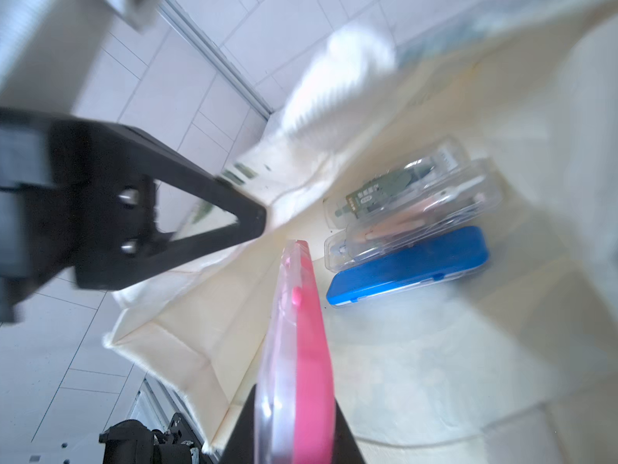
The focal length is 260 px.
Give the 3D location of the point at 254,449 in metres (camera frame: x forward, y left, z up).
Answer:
(0.063, 0.014, -0.052)

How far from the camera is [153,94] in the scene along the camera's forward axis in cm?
63.0

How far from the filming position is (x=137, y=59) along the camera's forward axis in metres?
0.600

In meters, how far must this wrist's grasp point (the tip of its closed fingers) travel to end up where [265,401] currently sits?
0.027

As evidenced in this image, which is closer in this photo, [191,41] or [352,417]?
[352,417]

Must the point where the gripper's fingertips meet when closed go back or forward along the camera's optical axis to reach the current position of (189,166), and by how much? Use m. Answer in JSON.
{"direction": "forward", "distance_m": 0.027}

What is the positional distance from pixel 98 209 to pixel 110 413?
732 millimetres

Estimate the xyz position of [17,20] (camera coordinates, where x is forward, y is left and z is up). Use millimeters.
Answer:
(83, 99, 67)

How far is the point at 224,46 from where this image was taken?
65.6 centimetres

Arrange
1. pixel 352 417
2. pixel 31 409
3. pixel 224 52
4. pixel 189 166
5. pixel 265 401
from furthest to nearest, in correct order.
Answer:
pixel 224 52
pixel 31 409
pixel 352 417
pixel 189 166
pixel 265 401

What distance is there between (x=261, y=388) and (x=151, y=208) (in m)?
0.099

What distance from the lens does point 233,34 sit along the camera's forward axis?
2.047 ft

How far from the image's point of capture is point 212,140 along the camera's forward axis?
0.741 m

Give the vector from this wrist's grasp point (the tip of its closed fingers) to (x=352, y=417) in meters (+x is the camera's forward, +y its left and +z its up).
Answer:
(0.176, -0.052, -0.126)

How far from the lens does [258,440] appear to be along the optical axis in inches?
2.55

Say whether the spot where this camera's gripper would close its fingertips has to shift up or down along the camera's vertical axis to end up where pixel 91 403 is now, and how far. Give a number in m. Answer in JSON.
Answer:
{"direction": "down", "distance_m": 0.315}

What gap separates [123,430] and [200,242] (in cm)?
37.4

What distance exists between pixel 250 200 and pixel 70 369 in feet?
2.274

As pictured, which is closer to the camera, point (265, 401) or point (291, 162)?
point (265, 401)

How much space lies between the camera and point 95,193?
110 millimetres

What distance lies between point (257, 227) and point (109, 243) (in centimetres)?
7.1

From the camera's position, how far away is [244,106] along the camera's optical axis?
31.78 inches

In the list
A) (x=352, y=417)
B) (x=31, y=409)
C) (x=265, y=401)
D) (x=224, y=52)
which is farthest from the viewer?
(x=224, y=52)

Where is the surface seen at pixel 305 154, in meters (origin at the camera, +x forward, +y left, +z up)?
(0.128, 0.002, 0.035)

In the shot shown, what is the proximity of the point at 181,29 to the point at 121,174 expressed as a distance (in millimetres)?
742

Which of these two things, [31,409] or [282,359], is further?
[31,409]

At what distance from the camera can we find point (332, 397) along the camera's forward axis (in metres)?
0.071
